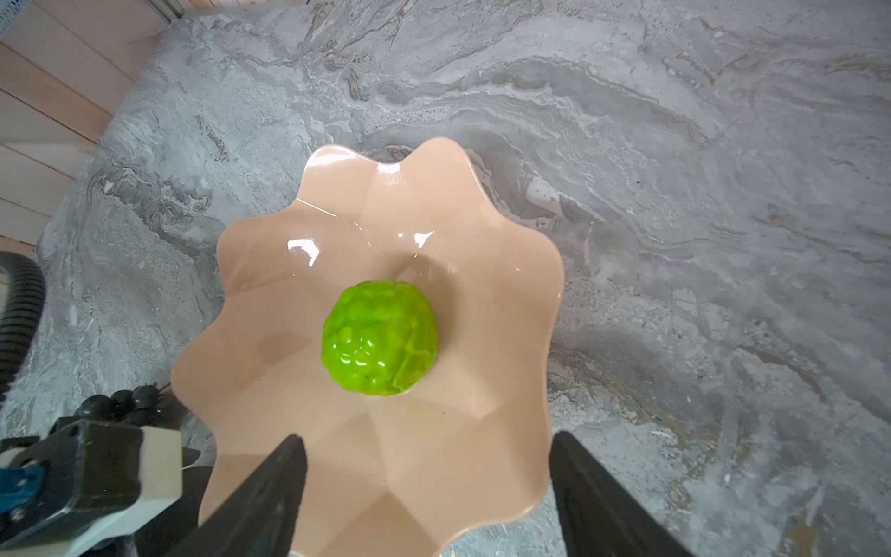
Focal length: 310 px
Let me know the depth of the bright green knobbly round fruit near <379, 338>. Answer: About 168 mm from the camera.
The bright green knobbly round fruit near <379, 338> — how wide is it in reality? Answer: About 69 mm, judging by the image.
